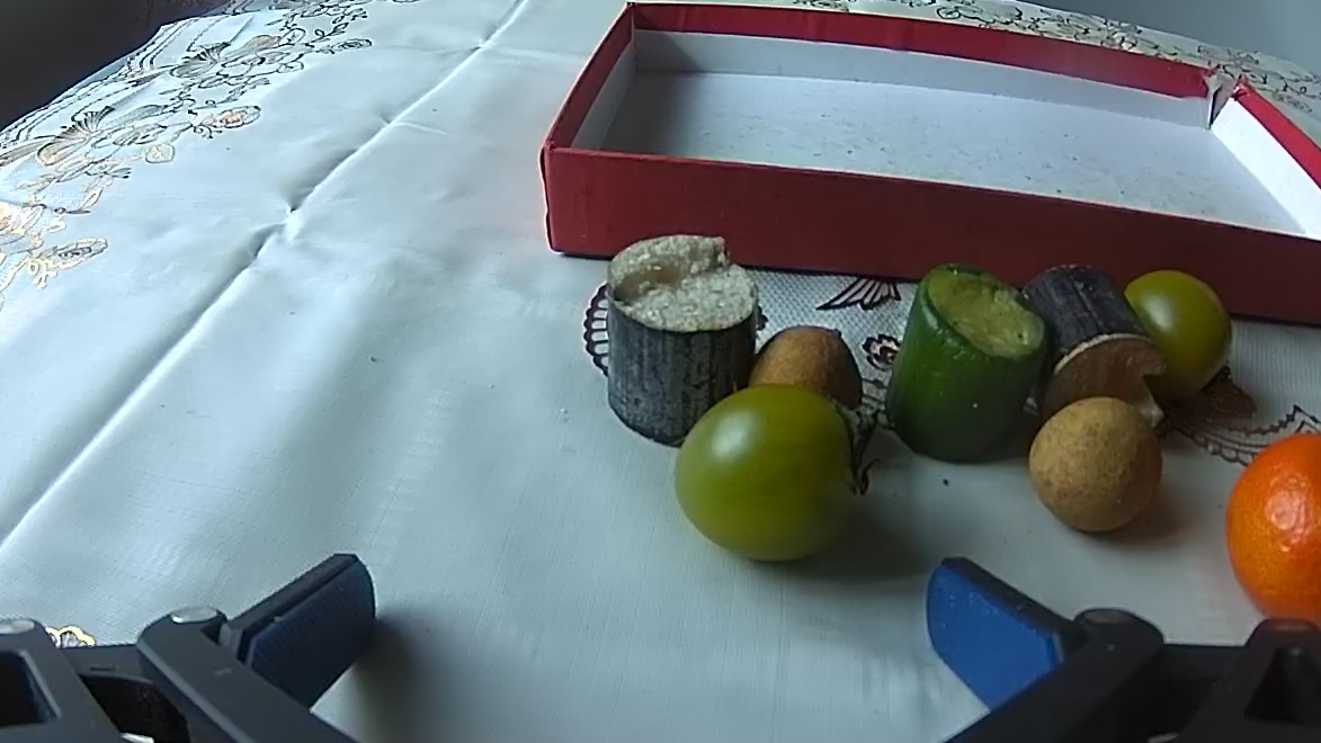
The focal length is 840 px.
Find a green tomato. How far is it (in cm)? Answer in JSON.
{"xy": [766, 460], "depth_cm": 14.5}
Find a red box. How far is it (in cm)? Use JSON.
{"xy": [829, 141], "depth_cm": 31.4}
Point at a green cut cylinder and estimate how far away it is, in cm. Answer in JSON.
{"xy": [972, 349], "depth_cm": 17.0}
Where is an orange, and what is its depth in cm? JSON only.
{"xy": [1310, 512], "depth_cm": 12.8}
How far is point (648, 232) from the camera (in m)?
0.238
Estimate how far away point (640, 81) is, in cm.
37.0
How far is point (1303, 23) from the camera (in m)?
0.772
